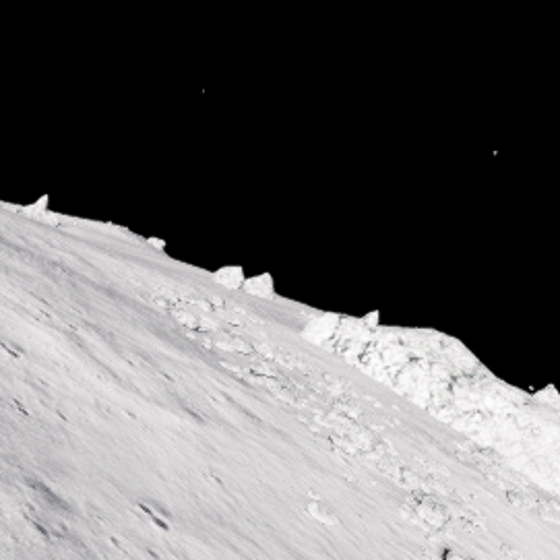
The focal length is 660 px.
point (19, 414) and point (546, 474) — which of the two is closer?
point (19, 414)

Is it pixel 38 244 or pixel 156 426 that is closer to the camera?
pixel 156 426

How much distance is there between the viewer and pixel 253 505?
60.2 feet

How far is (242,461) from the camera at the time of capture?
2055 cm

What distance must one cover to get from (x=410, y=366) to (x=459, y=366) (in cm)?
368

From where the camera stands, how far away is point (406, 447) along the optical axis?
3071 cm

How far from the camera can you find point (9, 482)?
13060 millimetres

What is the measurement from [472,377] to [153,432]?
2648 centimetres

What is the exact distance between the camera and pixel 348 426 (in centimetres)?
2850

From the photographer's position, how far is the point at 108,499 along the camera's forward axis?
14616 millimetres

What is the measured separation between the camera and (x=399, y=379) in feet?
130

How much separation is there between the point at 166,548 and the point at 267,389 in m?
14.7

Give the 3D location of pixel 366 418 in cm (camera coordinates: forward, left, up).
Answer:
(3190, -431, -644)

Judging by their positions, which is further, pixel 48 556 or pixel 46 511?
pixel 46 511

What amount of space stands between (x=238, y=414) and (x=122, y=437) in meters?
7.03

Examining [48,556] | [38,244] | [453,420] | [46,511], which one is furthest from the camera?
[453,420]

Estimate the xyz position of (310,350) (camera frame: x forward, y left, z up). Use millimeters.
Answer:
(40092, -2103, -4071)

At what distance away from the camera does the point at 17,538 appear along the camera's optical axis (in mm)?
11757

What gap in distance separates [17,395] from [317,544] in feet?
27.8

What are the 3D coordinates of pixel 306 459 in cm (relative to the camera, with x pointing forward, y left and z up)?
(2358, -110, -608)

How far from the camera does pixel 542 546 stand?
2751cm

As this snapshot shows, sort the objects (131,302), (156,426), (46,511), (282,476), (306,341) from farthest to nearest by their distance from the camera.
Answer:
(306,341) > (131,302) > (282,476) > (156,426) > (46,511)

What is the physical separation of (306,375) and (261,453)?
40.5 feet
